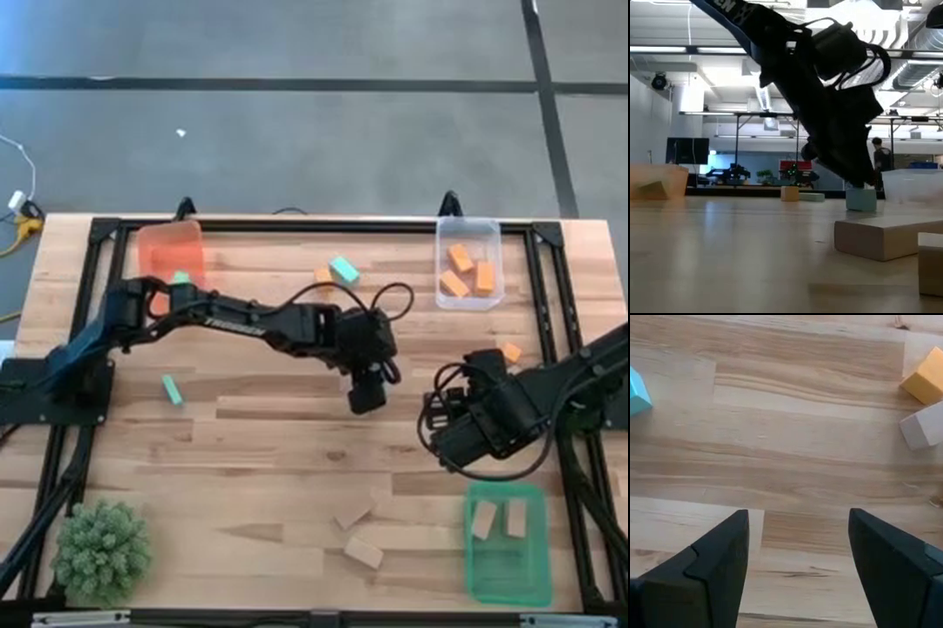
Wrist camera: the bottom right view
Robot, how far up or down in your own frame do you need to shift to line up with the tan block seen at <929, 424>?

Up 12 mm

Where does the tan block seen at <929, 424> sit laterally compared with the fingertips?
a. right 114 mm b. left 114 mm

a. right 114 mm

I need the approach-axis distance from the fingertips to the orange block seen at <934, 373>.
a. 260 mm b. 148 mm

b. 148 mm

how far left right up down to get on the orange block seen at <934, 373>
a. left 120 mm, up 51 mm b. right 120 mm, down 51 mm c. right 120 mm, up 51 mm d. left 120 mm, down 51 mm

c. right 120 mm, up 51 mm

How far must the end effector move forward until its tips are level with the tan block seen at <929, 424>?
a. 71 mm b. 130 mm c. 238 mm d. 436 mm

b. 130 mm

